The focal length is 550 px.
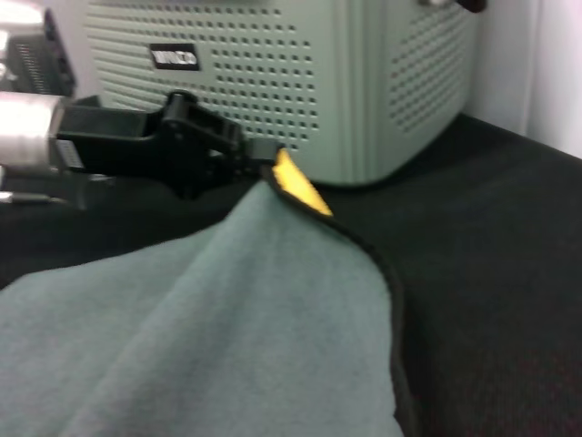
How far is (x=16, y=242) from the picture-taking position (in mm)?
406

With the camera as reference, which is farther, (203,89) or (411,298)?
(203,89)

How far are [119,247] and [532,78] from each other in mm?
394

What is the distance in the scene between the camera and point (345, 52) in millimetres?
361

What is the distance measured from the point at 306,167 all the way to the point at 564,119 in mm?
250

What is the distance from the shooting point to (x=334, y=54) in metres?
0.365

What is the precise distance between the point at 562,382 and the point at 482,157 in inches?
9.49

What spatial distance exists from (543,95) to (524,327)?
11.75 inches

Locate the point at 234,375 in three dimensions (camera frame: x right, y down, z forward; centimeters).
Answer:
(-2.8, 7.0, 24.9)

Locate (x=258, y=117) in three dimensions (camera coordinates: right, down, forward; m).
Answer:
(-0.030, -0.080, 0.432)

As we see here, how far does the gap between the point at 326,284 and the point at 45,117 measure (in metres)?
0.191

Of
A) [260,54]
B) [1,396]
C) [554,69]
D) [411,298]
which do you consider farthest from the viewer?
[554,69]

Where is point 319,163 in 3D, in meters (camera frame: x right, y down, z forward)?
(0.017, -0.044, 0.422)

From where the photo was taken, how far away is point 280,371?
0.823 ft

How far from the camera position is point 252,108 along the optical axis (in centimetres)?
42.5

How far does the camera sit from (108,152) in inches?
13.07

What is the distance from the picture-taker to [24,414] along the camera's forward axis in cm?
24.6

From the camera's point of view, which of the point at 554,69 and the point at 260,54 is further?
the point at 554,69

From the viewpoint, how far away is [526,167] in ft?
1.441

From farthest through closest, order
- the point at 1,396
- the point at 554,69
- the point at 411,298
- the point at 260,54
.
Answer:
the point at 554,69 > the point at 260,54 > the point at 411,298 > the point at 1,396

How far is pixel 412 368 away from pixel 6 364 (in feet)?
0.650

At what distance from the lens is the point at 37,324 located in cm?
28.8

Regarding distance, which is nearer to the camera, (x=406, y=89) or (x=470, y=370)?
(x=470, y=370)
